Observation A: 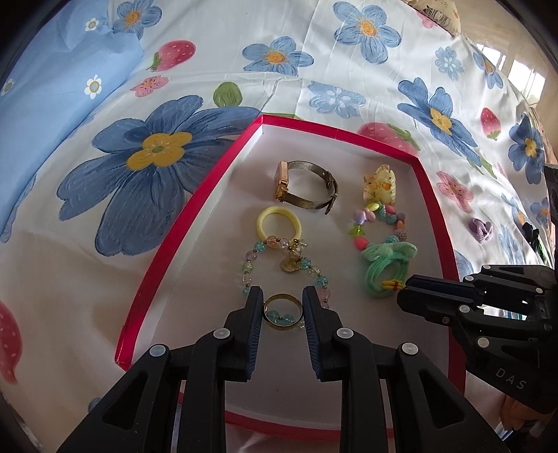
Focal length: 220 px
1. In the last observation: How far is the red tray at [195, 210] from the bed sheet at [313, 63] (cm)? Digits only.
42
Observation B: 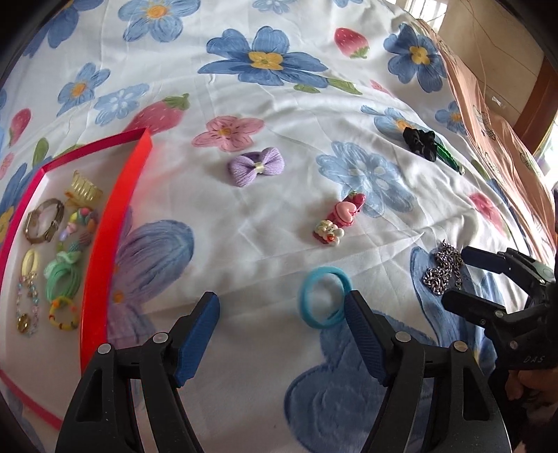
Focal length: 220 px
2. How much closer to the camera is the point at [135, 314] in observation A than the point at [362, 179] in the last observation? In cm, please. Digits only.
10
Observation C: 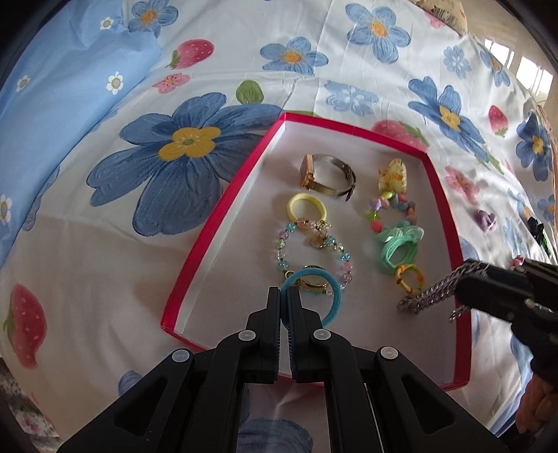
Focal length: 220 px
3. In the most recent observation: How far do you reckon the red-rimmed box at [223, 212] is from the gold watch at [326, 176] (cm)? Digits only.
12
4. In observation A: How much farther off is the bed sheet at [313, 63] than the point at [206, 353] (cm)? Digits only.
27
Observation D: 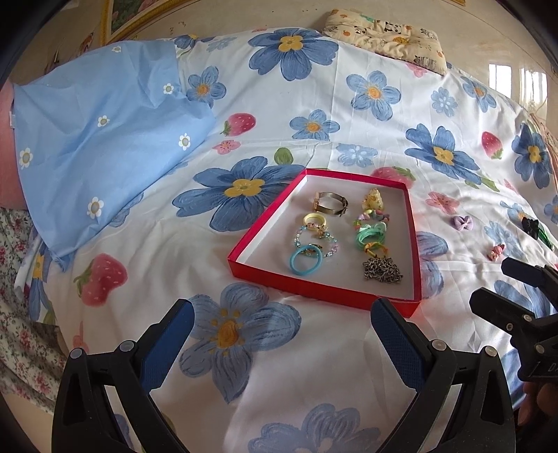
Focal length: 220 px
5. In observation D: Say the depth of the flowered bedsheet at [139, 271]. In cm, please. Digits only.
26
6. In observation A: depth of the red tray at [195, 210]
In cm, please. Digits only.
15
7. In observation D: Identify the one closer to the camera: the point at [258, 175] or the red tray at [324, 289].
red tray at [324, 289]
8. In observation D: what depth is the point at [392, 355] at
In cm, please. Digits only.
8
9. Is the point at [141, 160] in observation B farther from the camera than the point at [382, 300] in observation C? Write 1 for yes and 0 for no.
1
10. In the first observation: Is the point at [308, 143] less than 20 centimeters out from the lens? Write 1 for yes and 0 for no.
0
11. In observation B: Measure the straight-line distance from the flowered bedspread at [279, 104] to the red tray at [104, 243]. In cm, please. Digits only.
27
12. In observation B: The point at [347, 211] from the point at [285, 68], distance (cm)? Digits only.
41
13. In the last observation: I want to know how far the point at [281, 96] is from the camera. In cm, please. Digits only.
56
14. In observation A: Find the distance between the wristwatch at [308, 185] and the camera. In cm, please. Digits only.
20
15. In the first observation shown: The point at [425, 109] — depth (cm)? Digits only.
38
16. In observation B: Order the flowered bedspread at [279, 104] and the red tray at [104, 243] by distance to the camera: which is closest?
red tray
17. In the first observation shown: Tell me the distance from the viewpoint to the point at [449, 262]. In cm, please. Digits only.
14
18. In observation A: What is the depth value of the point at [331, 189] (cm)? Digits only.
20
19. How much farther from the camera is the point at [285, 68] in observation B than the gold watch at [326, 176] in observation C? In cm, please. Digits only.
14
